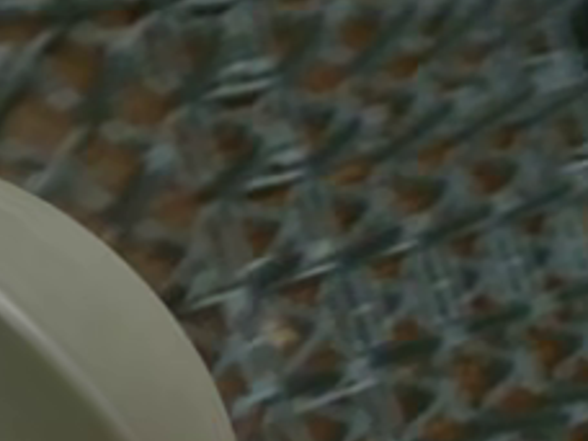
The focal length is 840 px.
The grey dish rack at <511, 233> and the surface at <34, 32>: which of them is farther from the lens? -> grey dish rack at <511, 233>
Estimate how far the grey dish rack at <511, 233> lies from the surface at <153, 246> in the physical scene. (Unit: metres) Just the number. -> 0.207
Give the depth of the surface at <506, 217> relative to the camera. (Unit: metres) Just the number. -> 0.488
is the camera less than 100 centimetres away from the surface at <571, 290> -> yes
